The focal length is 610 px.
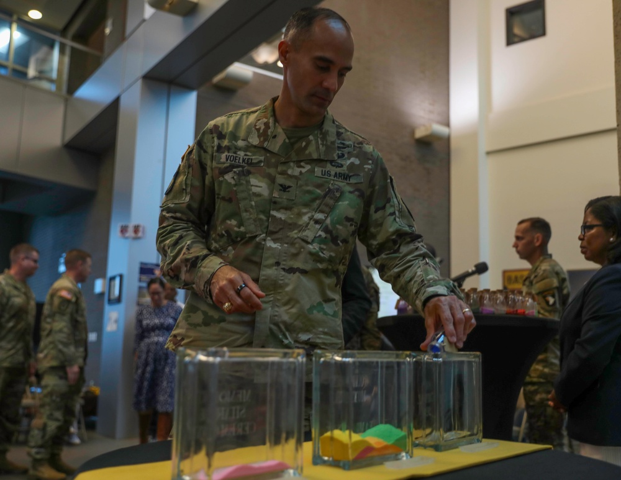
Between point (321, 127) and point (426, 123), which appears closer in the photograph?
point (321, 127)

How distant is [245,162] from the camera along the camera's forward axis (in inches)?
56.7

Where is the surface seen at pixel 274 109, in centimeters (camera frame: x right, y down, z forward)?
(-9, -33, 156)

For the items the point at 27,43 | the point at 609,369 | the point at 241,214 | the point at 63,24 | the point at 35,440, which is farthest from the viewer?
the point at 63,24

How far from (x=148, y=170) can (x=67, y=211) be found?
3.42 meters

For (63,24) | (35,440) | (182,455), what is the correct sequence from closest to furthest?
1. (182,455)
2. (35,440)
3. (63,24)

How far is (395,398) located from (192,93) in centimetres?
614

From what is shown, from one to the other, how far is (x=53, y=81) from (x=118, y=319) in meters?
3.73

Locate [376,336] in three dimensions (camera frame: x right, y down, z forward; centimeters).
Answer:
(42, 62, 395)

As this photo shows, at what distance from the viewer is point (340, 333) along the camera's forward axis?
1407 millimetres

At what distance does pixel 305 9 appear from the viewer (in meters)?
1.50

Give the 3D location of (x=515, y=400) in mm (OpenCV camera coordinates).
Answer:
(770, 605, 2307)

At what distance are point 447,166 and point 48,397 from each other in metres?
7.03

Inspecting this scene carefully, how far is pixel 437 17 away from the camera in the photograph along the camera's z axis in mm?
9969

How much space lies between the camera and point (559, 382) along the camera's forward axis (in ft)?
6.64

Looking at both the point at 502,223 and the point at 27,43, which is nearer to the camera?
the point at 27,43

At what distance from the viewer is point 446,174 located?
9.64m

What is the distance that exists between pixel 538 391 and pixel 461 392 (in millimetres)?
2872

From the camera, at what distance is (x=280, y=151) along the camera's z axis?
1459 mm

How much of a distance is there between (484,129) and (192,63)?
5.09 metres

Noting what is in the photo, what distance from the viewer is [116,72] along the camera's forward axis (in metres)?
6.99

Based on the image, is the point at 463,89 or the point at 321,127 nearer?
the point at 321,127

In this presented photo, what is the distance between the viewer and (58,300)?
14.8 feet
